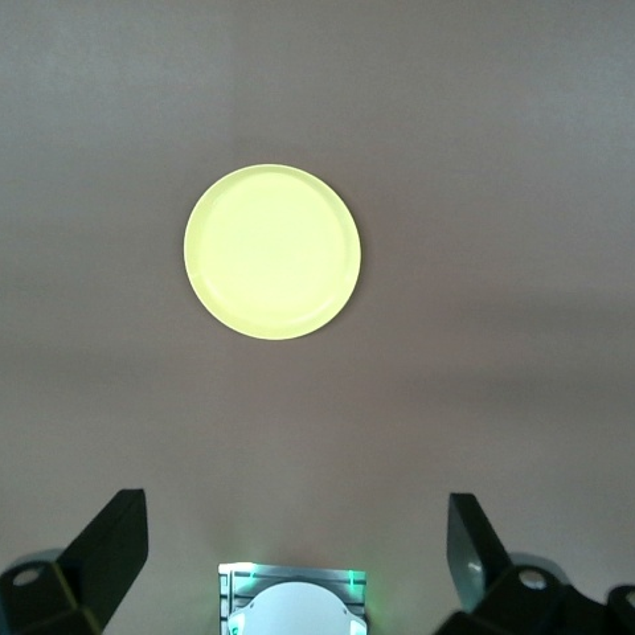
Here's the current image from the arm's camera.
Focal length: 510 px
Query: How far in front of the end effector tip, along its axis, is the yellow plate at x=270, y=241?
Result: 0.397 metres.
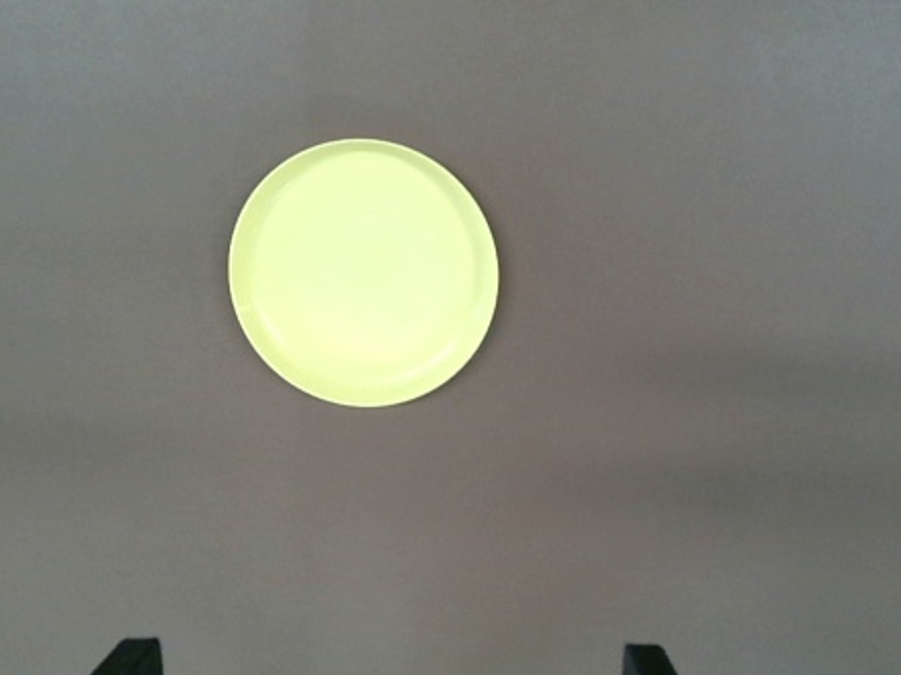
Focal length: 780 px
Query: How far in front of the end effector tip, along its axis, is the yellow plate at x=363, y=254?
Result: 0.396 metres.
